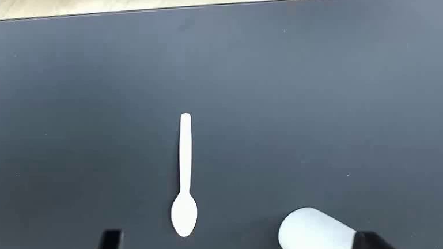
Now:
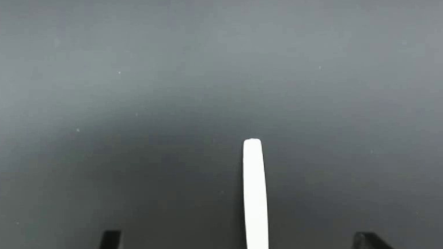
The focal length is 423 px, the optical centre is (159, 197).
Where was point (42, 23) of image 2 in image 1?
[79, 44]
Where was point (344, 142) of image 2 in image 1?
[231, 117]
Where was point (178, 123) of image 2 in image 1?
[148, 102]
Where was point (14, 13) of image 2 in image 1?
[63, 37]
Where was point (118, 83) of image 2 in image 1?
[118, 79]
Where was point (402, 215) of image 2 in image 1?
[257, 156]
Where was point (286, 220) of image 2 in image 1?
[200, 156]
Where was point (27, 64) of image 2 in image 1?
[68, 65]
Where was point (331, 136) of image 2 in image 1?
[225, 113]
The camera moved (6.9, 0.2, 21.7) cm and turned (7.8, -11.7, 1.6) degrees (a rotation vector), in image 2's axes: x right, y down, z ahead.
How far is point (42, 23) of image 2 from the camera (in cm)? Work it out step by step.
In image 1: (79, 44)
Lens distortion: small
With the camera's turn undone = (79, 44) rotated by (-7.8, 11.7, -1.6) degrees = (165, 110)
Disparity in x = 165 - 42 = 123 px
Pixels from centre = 165 - 159 = 6 px
Depth = (focal length * move right - pixels from centre * move ahead) / disparity = (423 * 6.9 - 6 * 21.7) / 123 = (2918.7 - 130.2) / 123 = 2788.5 / 123 = 22.7 cm
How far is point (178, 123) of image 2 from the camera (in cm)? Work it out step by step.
In image 1: (148, 102)
Lens distortion: small
With the camera's turn undone = (148, 102) rotated by (-7.8, 11.7, -1.6) degrees = (233, 159)
Disparity in x = 233 - 178 = 55 px
Pixels from centre = 233 - 159 = 74 px
Depth = (focal length * move right - pixels from centre * move ahead) / disparity = (423 * 6.9 - 74 * 21.7) / 55 = (2918.7 - 1605.8) / 55 = 1312.9 / 55 = 23.9 cm
